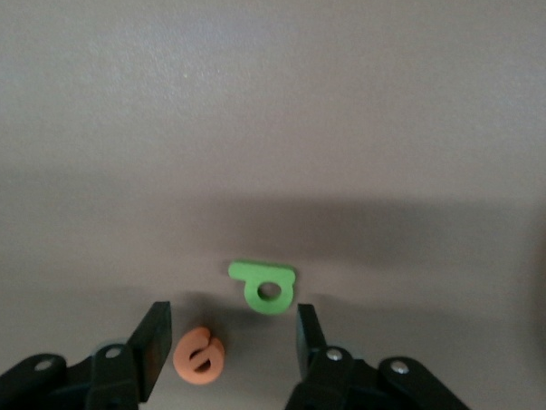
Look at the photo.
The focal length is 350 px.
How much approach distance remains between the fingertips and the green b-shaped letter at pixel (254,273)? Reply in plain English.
In the pointing direction, the distance still to close between the jaws and the green b-shaped letter at pixel (254,273) is 0.8 cm.

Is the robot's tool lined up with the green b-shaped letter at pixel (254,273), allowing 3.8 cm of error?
Yep.

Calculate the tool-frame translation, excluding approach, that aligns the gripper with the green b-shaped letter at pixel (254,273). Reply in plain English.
The alignment correction needed for the green b-shaped letter at pixel (254,273) in the tool frame is 0.9 cm to the right and 2.1 cm up.

